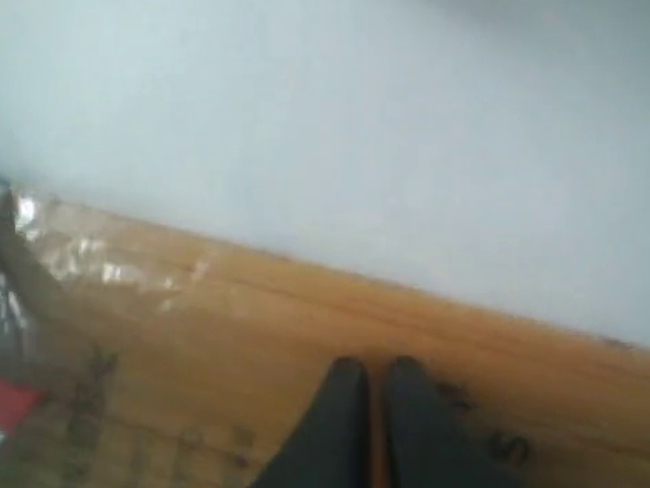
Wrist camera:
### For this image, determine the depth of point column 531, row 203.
approx. 5.1 in

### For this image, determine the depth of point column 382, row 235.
approx. 5.3 in

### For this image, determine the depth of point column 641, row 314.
approx. 4.9 in

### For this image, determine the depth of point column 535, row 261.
approx. 5.1 in

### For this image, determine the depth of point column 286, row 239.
approx. 5.4 in

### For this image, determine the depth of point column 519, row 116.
approx. 5.1 in

